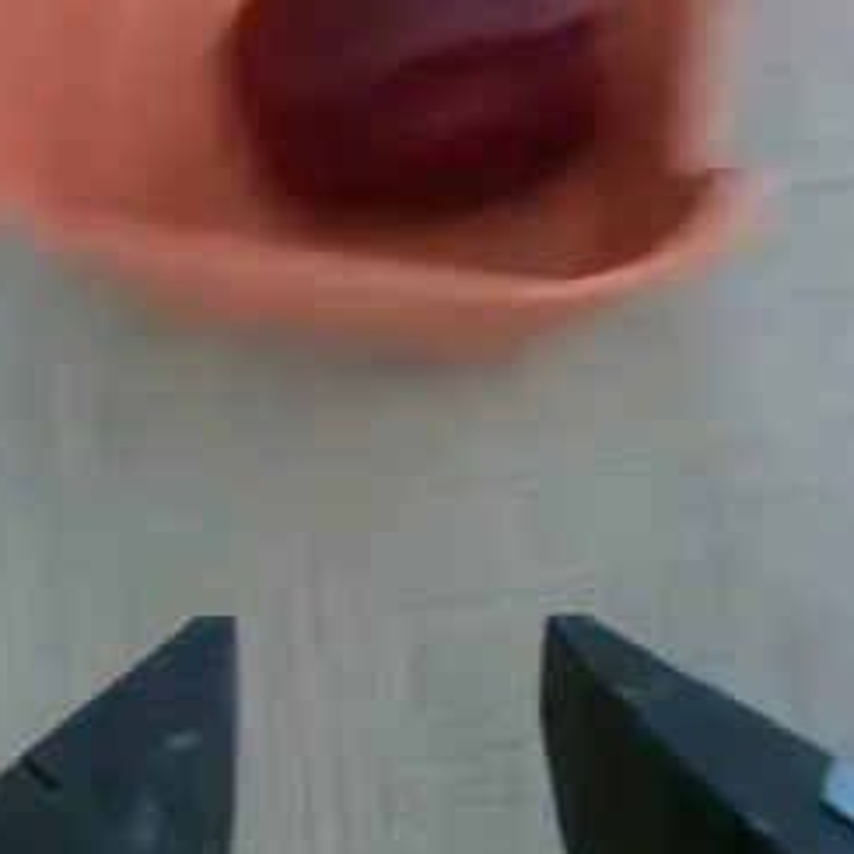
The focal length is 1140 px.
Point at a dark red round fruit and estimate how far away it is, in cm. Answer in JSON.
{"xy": [421, 36], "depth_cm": 21.2}
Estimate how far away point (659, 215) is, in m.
0.24
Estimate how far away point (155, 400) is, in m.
0.24
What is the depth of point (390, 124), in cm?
21.8
